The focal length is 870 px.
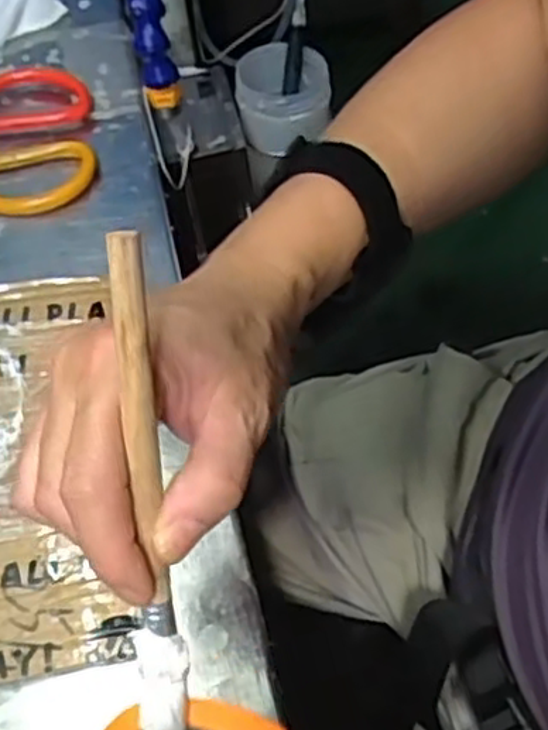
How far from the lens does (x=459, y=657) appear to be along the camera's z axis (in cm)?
42.4

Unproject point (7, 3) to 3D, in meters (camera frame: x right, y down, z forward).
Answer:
(-0.193, -0.263, 0.658)

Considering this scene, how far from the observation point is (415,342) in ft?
4.834

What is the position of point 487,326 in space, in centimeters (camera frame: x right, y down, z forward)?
(37.2, -6.6, 149.1)

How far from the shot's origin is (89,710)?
16.51 inches

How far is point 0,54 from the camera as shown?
25.85 inches

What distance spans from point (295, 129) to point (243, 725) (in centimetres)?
50.0

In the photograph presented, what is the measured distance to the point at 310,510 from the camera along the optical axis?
61.8 centimetres

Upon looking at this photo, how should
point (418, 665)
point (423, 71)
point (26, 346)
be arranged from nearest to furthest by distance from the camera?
point (423, 71)
point (418, 665)
point (26, 346)

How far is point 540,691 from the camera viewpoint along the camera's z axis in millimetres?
365

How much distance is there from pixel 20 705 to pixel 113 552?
0.643 feet

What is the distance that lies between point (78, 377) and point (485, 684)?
25.5 cm

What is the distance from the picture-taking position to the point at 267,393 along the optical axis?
0.311 m

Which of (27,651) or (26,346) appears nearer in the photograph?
(27,651)

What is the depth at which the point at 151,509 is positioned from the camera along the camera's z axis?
0.284 m

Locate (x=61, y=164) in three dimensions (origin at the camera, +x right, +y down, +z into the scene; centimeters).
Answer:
(-14.0, -13.2, 59.1)

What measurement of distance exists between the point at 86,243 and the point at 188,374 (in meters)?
0.294

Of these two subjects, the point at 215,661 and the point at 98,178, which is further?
the point at 98,178

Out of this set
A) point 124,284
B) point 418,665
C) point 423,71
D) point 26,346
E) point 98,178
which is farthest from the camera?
point 98,178

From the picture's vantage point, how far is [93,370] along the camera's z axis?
0.932 ft

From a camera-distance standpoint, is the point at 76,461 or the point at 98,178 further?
the point at 98,178

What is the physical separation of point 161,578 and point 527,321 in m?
1.311

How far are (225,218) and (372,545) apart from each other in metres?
0.307
